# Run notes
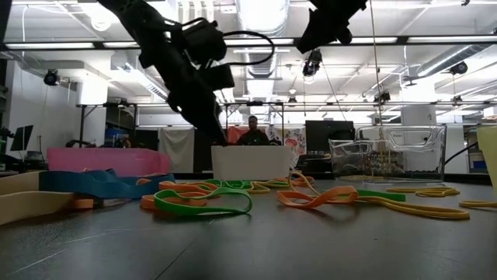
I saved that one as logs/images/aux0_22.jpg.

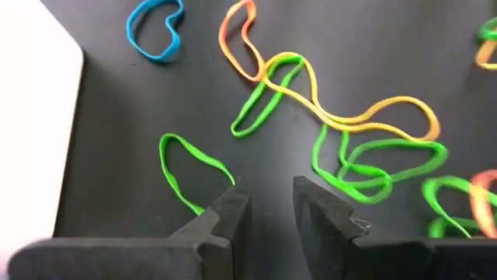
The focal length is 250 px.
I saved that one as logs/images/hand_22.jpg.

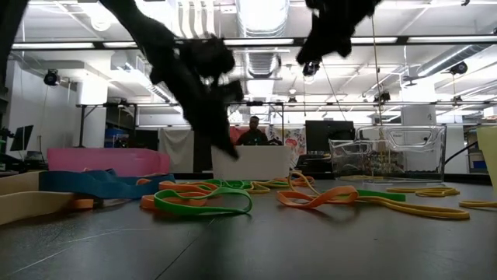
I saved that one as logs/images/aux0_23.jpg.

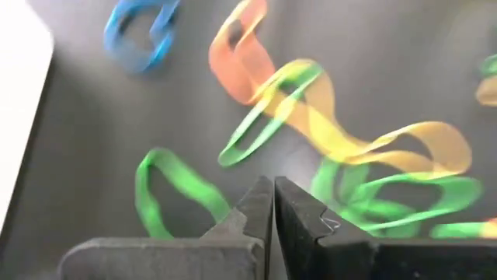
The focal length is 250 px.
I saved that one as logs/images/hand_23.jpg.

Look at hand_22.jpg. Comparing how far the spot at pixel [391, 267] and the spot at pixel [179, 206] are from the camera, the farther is the spot at pixel [179, 206].
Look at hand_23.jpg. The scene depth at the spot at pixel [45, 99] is 7in.
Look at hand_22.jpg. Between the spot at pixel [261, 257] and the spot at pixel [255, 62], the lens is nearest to the spot at pixel [261, 257].
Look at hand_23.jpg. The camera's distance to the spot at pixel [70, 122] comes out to 6in.
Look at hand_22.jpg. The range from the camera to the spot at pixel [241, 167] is 7in.
